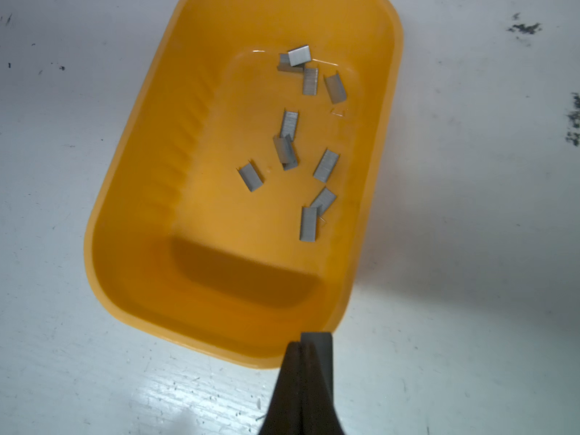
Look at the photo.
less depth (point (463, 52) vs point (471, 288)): Point (471, 288)
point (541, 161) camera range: 0.195 m
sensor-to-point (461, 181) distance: 0.199 m
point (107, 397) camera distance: 0.202 m
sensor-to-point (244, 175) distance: 0.216 m
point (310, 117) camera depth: 0.220 m
